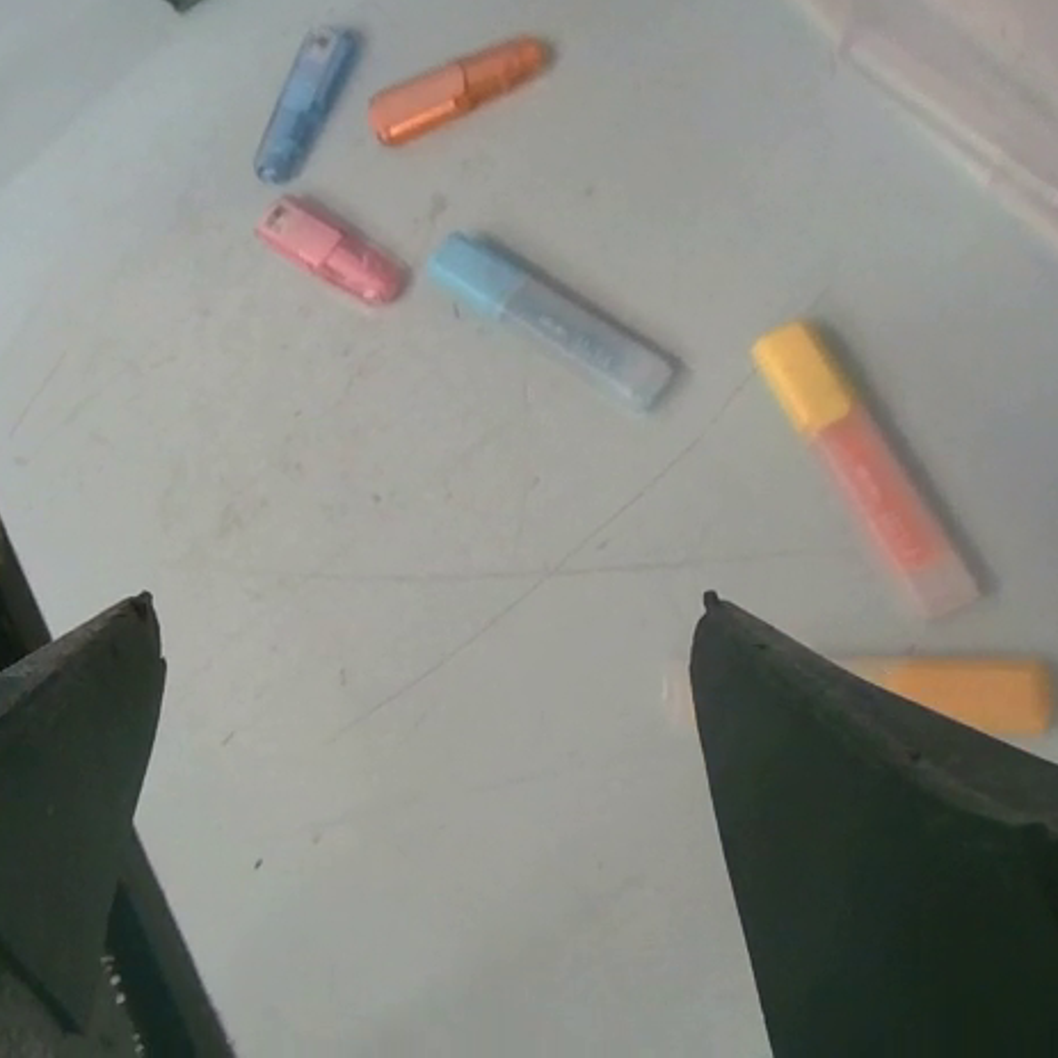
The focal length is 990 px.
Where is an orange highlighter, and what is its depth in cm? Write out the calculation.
Position in the image: (437, 97)
Edges: (374, 125), (545, 48)
Apparent size = sqrt((545 - 374)**2 + (125 - 48)**2) = 188 px
True size ~ 8.5 cm
Distance = focal length * true size / apparent size = 990 * 8.5 / 188 = 44.8 cm
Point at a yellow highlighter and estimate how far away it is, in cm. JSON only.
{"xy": [988, 693], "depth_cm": 30.2}
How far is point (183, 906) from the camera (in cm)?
40.0
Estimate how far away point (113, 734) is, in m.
0.12
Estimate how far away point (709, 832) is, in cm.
33.5
